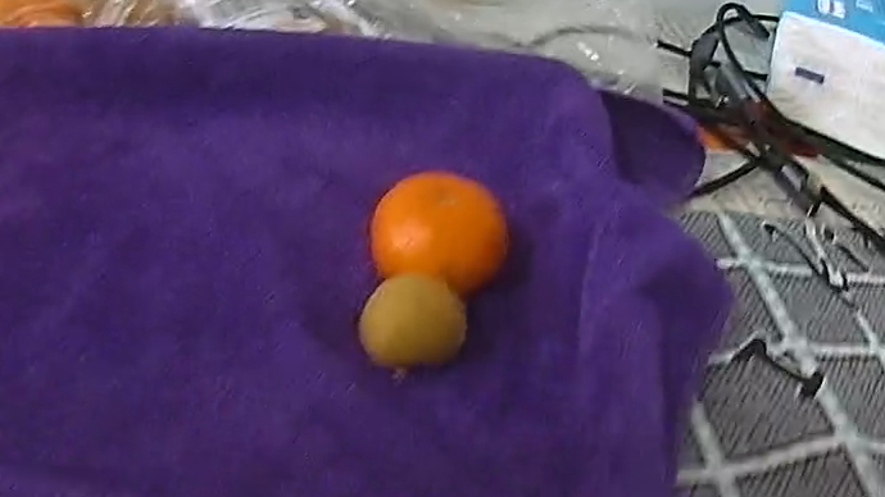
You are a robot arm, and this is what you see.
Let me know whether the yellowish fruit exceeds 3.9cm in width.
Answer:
No.
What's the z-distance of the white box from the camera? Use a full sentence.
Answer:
The white box lies at roughly 29.9cm from the camera.
